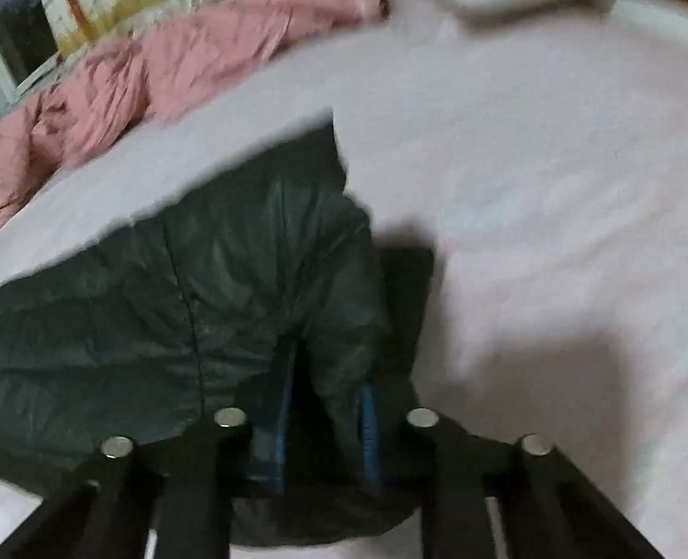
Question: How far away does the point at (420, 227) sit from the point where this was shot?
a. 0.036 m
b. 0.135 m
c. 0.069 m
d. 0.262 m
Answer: d

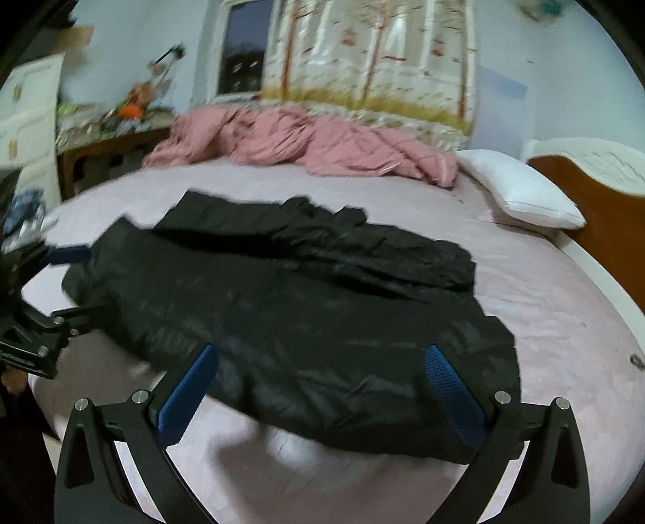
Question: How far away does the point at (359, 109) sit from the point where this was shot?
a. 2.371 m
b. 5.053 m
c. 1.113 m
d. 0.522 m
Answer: c

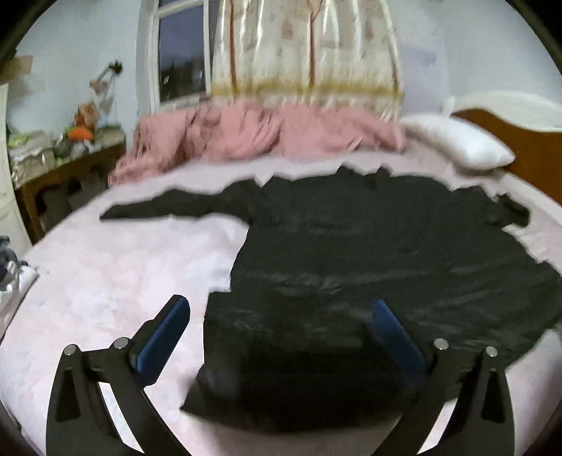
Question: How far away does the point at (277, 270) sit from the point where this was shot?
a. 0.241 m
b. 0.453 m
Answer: a

